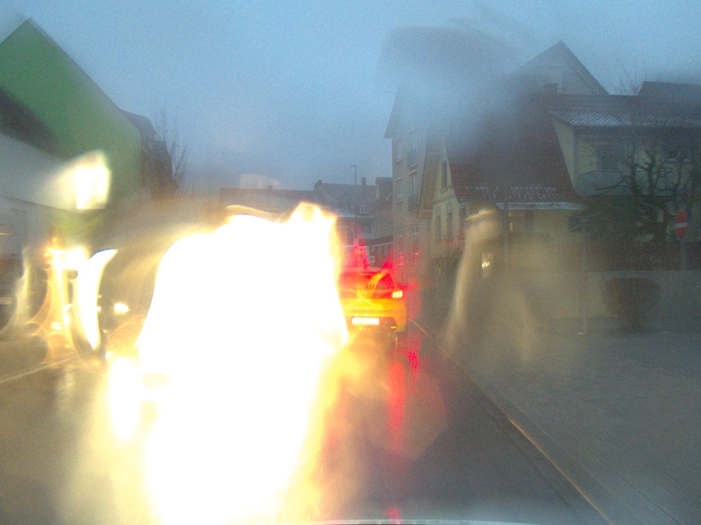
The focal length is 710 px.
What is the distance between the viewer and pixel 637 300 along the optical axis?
14.0m

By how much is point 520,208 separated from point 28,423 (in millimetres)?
20912

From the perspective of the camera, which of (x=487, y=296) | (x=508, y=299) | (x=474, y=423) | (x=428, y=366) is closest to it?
(x=474, y=423)

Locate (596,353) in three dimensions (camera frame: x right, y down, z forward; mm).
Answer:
(3846, 1357, 10929)

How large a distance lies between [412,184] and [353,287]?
3443 cm

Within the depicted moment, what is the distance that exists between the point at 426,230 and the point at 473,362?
33.1m

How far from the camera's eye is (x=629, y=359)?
1008 cm

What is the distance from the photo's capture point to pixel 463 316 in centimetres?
1912

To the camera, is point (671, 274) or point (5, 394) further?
point (671, 274)

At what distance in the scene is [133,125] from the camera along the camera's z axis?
38.6 metres

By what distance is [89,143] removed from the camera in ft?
125

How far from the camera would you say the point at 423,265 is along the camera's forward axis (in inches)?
1757

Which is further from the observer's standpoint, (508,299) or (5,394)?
(508,299)

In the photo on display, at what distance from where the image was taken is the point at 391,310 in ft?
42.9

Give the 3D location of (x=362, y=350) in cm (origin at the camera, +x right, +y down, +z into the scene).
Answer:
(22, 153, 1289)

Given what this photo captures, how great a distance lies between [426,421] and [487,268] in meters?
12.4

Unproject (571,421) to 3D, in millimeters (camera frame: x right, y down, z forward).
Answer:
(2085, 1435, 6599)

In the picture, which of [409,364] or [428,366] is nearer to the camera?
[428,366]

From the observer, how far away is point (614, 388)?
320 inches

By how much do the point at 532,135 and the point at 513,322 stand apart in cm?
1653

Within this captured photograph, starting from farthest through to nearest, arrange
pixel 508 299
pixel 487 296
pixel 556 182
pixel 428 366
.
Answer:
pixel 556 182
pixel 487 296
pixel 508 299
pixel 428 366

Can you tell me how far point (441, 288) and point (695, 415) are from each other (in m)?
22.4

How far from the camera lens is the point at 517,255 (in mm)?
18121
